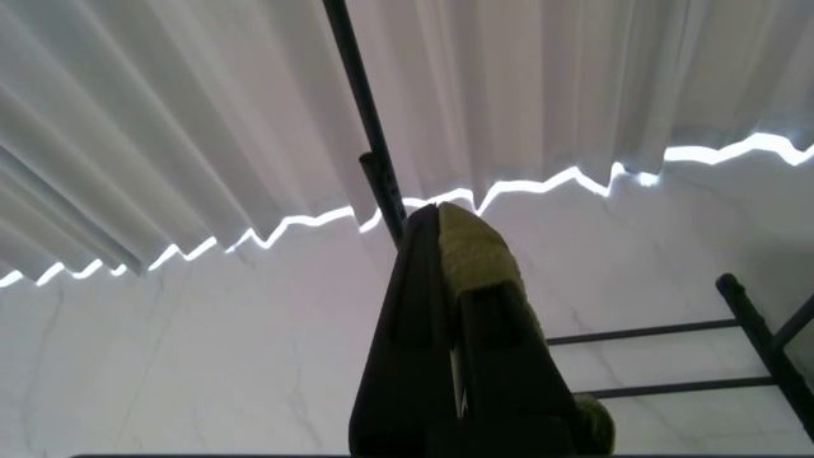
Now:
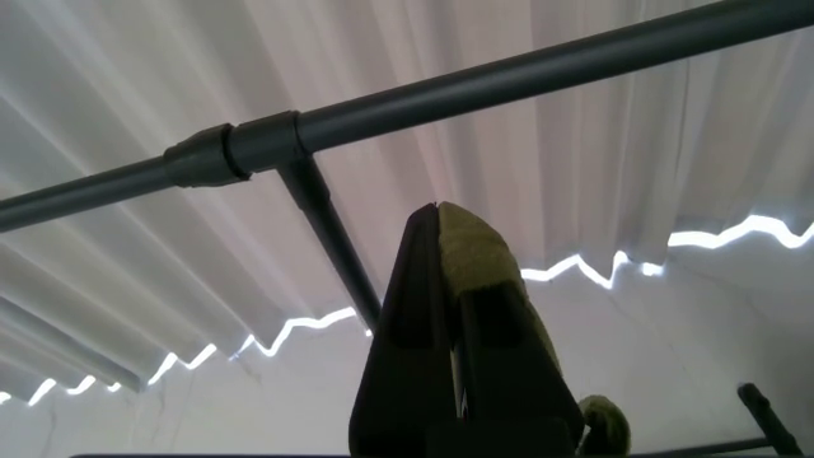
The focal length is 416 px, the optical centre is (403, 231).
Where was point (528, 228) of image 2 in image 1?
[526, 126]
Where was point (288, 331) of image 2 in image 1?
[283, 228]
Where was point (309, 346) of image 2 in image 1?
[305, 242]
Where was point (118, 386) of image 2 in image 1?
[122, 268]
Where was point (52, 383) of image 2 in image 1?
[60, 267]
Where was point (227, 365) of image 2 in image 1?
[223, 258]
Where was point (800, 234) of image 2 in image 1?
[804, 151]
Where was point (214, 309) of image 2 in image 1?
[214, 195]
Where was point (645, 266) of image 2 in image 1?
[642, 176]
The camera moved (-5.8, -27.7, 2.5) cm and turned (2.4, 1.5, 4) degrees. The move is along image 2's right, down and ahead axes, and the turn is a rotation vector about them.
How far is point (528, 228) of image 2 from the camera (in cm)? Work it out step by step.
Same point in image 1: (526, 126)
Lens distortion: small
With the camera's turn undone = (526, 126) rotated by (-2.4, -1.5, -4) degrees = (506, 137)
Parallax in y = 137 − 228 = -91 px
Pixels from centre = 137 − 231 = -94 px
Depth = (focal length × move down − pixels from centre × move ahead) ÷ parallax = (416 × (-27.7) − (-94) × 2.5) ÷ (-91) = (-11523.2 − (-235)) ÷ (-91) = -11288.2 ÷ (-91) = 124.0 cm
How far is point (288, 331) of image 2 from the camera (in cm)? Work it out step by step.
Same point in image 1: (283, 228)
Lens distortion: small
With the camera's turn undone = (283, 228) rotated by (-2.4, -1.5, -4) degrees = (272, 254)
Parallax in y = 254 − 331 = -77 px
Pixels from centre = 254 − 231 = 23 px
Depth = (focal length × move down − pixels from centre × move ahead) ÷ parallax = (416 × (-27.7) − 23 × 2.5) ÷ (-77) = (-11523.2 − 57.5) ÷ (-77) = -11580.7 ÷ (-77) = 150.4 cm
